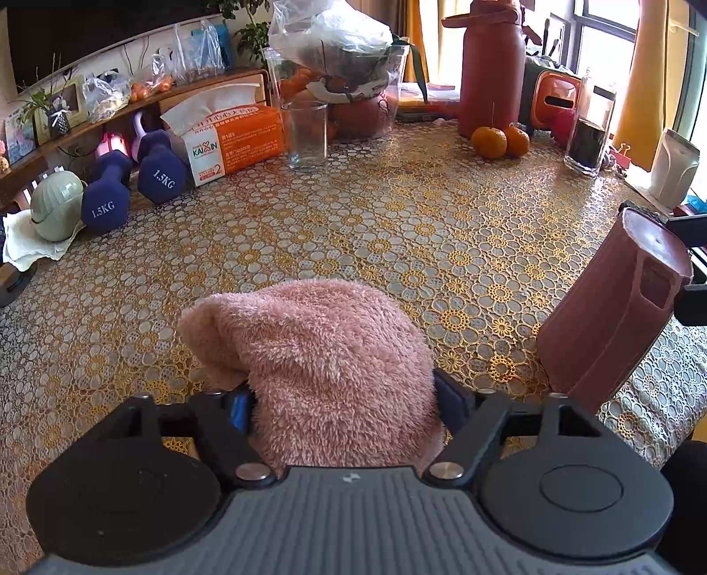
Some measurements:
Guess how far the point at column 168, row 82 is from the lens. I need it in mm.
1126 millimeters
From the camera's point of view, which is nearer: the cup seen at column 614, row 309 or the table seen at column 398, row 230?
The cup
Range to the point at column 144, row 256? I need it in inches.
10.6 inches
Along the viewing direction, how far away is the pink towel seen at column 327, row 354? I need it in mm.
110 millimeters
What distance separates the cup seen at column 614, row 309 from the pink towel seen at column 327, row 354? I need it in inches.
5.3 inches
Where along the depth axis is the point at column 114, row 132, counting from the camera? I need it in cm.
112.3 centimeters
